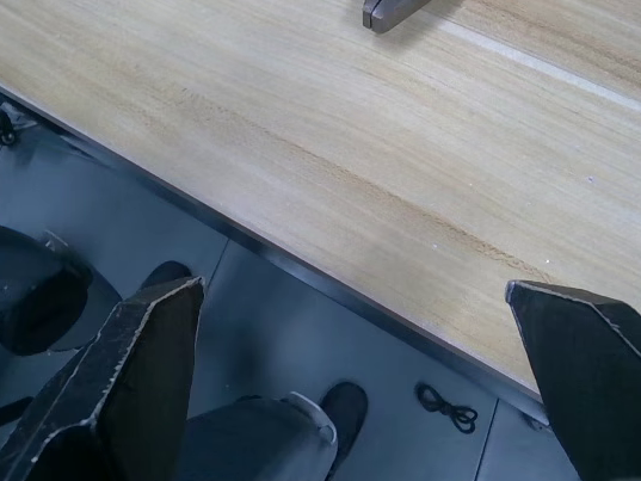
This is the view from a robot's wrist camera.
Question: How far do you reckon pixel (596, 316) is from pixel (166, 119), in centimetres?
Answer: 18.1

Question: Which has more distance from the camera: pixel (503, 238) or pixel (166, 119)?
Answer: pixel (166, 119)

Question: what depth is pixel (596, 316) at
I need it in centimetres.
Answer: 7.4

